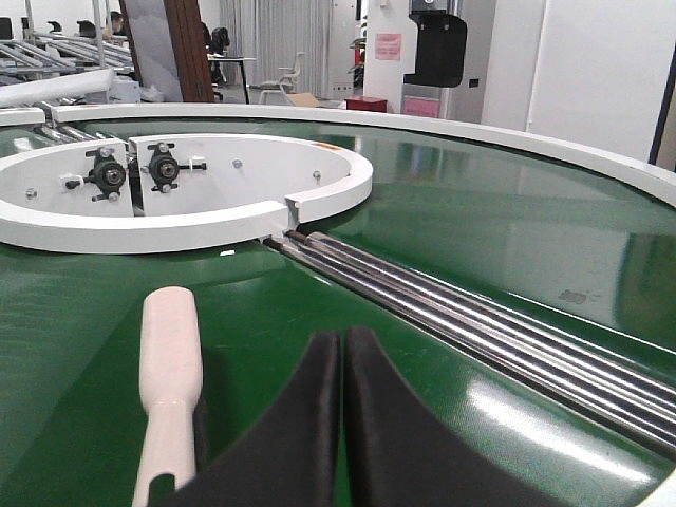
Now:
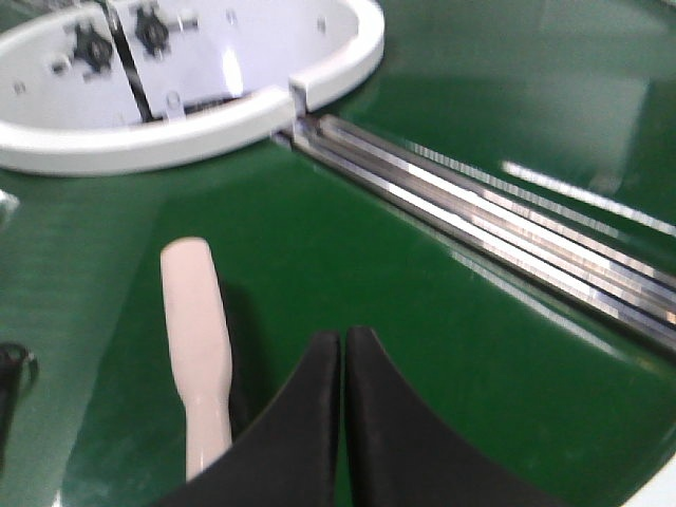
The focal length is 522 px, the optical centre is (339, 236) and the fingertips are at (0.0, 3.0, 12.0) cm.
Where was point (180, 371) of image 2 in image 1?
[148, 381]
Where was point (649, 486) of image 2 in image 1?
out of view
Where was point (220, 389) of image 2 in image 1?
[188, 397]
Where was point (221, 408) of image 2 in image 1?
[187, 411]
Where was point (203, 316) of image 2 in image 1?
[179, 340]
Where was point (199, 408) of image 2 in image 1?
[163, 409]
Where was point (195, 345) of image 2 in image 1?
[168, 362]
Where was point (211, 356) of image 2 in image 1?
[184, 371]
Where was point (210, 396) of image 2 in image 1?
[177, 400]
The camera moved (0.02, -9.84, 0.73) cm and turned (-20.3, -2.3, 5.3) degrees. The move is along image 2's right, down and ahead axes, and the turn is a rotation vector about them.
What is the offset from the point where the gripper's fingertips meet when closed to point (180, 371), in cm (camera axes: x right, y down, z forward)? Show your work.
In image 1: (148, 381)
Lens distortion: small
Corrected for the turn = (148, 381) rotated by (20.3, 2.3, -5.3) degrees = (183, 207)
Shift in y = 207 - 371 = -164 px
Pixels from centre = 207 - 236 = -29 px
Depth = (focal length · move down - pixels from centre · move ahead) / shift = (522 · (-9.84) - (-29) · 0.73) / (-164) = (-5136.48 - (-21.17)) / (-164) = -5115.31 / (-164) = 31.2 cm
Right of the camera = (x - centre x) · depth / focal length = (180 - 339) · 31.2 / 522 = -9.5 cm
Down from the camera = (y - centre y) · depth / focal length = (371 - 236) · 31.2 / 522 = 8.1 cm
From the fingertips = (right, down, depth) - fingertips = (-9.5, 8.1, 31.2) - (0.0, 3.0, 12.0) = (-9.5, 5.1, 19.2) cm
Would the fingertips close on that exact spot? no
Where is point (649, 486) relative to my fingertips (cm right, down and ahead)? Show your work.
In image 1: out of view, so can't triangulate
Estimated depth ≈ 28.1 cm
Right of the camera ≈ 16.5 cm
Down from the camera ≈ 13.4 cm
From the fingertips = (right, down, depth) - fingertips = (16.5, 13.4, 28.1) - (0.0, 3.0, 12.0) = (16.5, 10.4, 16.1) cm
Would the fingertips close on that exact spot? no
